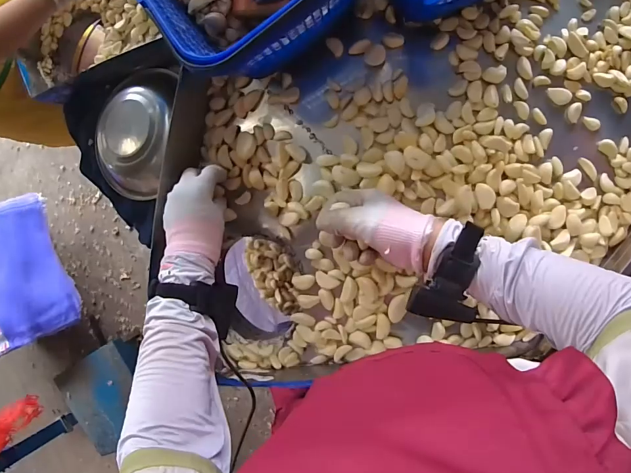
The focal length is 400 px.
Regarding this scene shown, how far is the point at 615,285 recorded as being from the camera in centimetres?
28.1

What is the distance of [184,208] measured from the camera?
466mm

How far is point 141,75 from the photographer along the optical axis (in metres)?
0.58

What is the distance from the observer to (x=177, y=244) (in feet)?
1.48

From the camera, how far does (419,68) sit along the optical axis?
0.55 metres

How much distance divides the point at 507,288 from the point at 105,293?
1.57 meters

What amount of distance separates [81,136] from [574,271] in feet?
2.34

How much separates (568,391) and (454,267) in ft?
0.63

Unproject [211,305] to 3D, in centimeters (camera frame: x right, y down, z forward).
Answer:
(-12.0, 8.1, 45.1)

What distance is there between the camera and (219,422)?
0.39 m

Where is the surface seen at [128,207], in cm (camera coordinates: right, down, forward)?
(-29.4, -3.9, 58.2)

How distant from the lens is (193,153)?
0.52m

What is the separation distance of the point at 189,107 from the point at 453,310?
39.6 centimetres

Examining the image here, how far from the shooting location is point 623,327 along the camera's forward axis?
0.26 metres

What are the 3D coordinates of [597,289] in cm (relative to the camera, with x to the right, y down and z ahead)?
(24.2, 5.4, 28.5)

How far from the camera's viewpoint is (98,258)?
1.49m

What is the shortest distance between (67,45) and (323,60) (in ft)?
1.86
